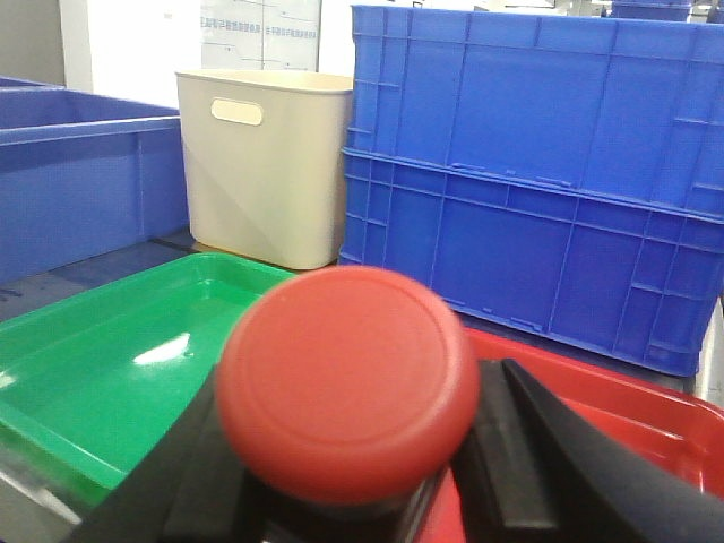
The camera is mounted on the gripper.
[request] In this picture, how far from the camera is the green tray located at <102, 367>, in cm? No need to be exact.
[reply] Depth: 49cm.
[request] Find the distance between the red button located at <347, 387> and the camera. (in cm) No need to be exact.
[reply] Around 8cm.
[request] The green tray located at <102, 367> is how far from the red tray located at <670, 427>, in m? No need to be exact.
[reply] Just about 0.49m.
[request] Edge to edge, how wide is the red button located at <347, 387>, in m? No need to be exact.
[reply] roughly 0.04m
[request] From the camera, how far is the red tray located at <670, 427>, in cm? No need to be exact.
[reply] About 47cm.
